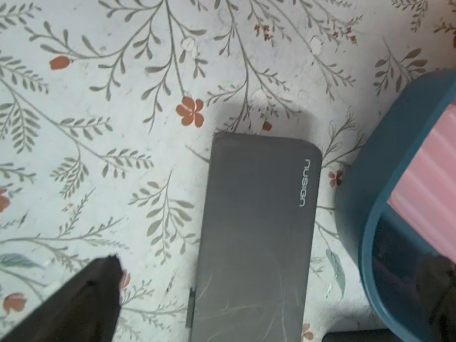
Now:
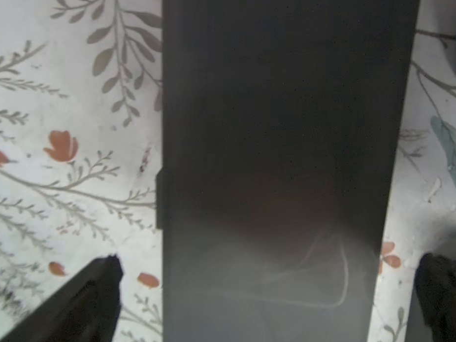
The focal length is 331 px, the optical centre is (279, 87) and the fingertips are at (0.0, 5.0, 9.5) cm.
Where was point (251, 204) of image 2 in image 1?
[235, 308]
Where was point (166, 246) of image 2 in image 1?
[190, 337]
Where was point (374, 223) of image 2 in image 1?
[299, 313]
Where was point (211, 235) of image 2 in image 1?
[216, 329]
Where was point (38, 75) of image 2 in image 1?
[113, 236]
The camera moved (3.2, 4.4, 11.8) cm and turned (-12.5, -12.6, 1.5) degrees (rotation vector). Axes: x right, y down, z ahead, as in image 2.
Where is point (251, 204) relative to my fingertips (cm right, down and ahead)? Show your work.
Match in image 1: (235, 308)
Lens distortion: small
With the camera's turn undone = (235, 308) rotated by (12.5, 12.6, -1.5) degrees = (313, 215)
Parallax in x = 313 - 251 = 62 px
Pixels from centre = 313 - 279 = 34 px
Depth = (focal length * move right - pixels from centre * move ahead) / parallax = (331 * 3.2 - 34 * 11.8) / 62 = (1059.2 - 401.2) / 62 = 658 / 62 = 10.6 cm
Right of the camera ≈ -0.9 cm
Down from the camera ≈ 3.5 cm
Offset = (right, down, depth) - fingertips = (-0.9, 3.5, 10.6) - (0.0, 5.0, 9.5) = (-0.9, -1.5, 1.1) cm
If I closed now, would that point be between the fingertips? no
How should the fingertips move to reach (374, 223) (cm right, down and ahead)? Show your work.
Match in image 1: (299, 313)
Lens distortion: small
With the camera's turn undone = (299, 313) rotated by (12.5, 12.6, -1.5) degrees = (373, 224)
Parallax in x = 373 - 374 = -1 px, too small to triangulate
Depth by eye ≈ 11.3 cm
Right of the camera ≈ 3.3 cm
Down from the camera ≈ 4.4 cm
Offset = (right, down, depth) - fingertips = (3.3, 4.4, 11.3) - (0.0, 5.0, 9.5) = (3.3, -0.6, 1.8) cm
If I closed now, would that point be between the fingertips? no
